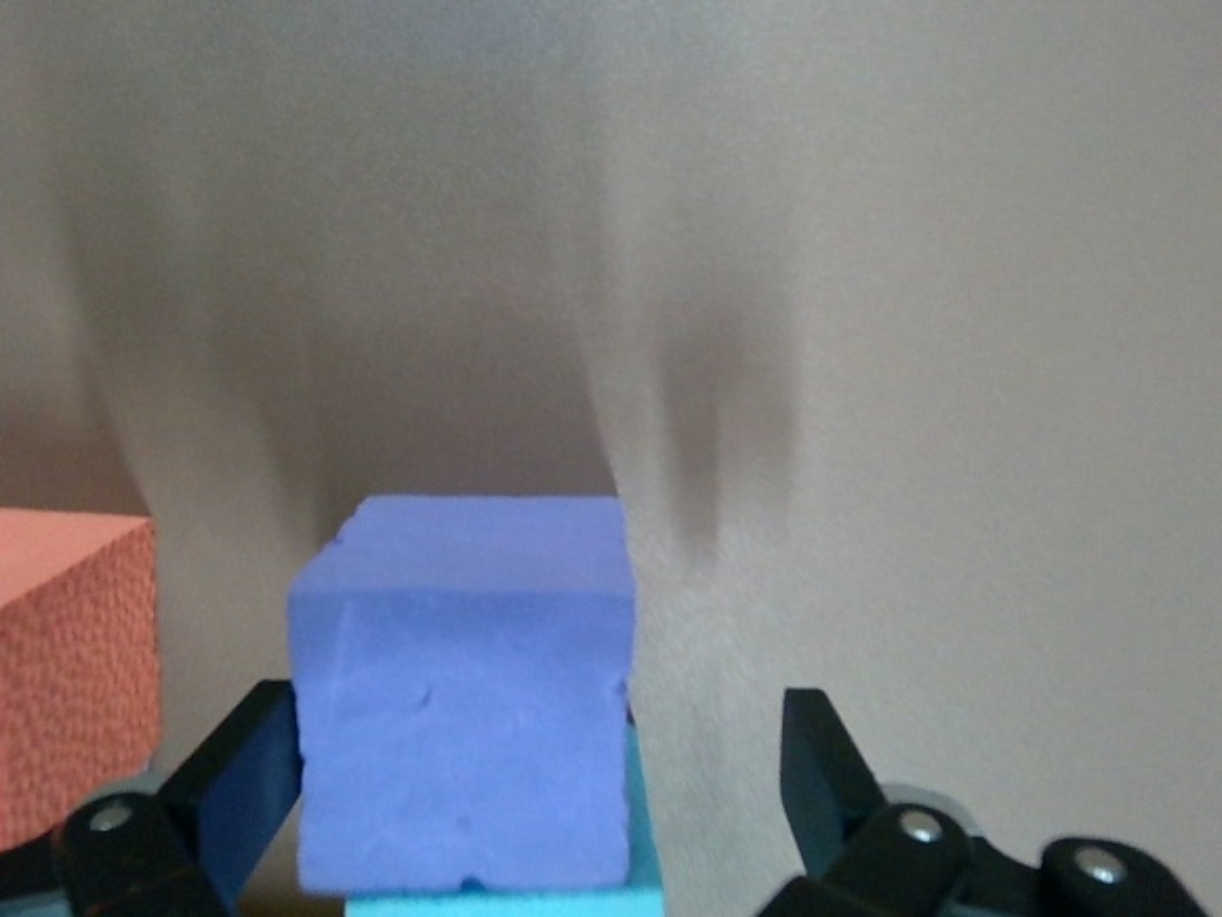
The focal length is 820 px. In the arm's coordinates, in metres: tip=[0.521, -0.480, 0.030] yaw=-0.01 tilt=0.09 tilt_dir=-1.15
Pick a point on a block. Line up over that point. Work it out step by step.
Block: at (459, 623)
Spot straight below the gripper: (544, 729)
Error right in the picture ≈ -0.011 m
Error up in the picture ≈ 0.035 m
Picture right, in the arm's axes = (cos(yaw), sin(yaw)) = (cos(-0.01), sin(-0.01)) = (1.000, -0.010)
Picture up, in the arm's axes = (-sin(yaw), cos(yaw)) = (0.010, 1.000)
Move = error right × picture right + error up × picture up = -0.011 × (1.000, -0.010) + 0.035 × (0.010, 1.000) = (-0.011, 0.035) m
Goal = tip + move = (0.521, -0.480) + (-0.011, 0.035) = (0.510, -0.445) m
Distance to move = √((-0.011)² + 0.035²) = 0.037 m
Lined up already (within 0.02 m)? 0.037 ≥ 0.02, so no
